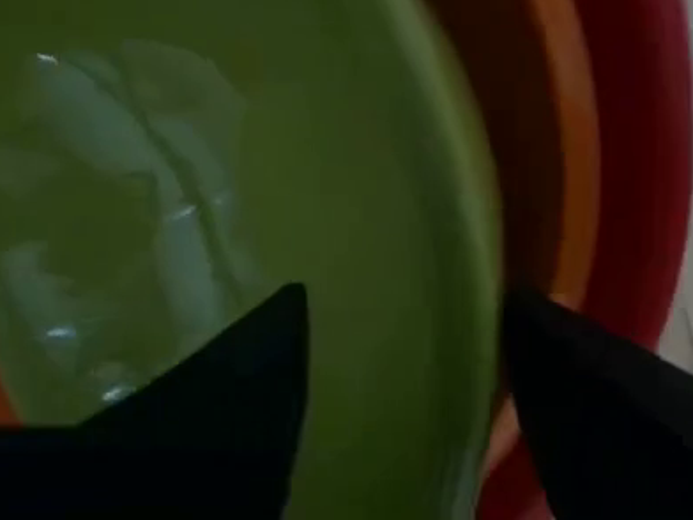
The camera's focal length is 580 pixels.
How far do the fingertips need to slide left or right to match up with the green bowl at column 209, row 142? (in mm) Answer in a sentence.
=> With respect to the gripper tips, the lateral displacement of the green bowl at column 209, row 142 is 45 mm to the left.
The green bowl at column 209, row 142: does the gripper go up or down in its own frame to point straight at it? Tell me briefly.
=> Go up.
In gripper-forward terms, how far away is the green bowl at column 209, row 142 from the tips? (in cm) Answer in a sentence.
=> Measured along the approach axis, the fingertips are short of the green bowl at column 209, row 142 by 4 cm.
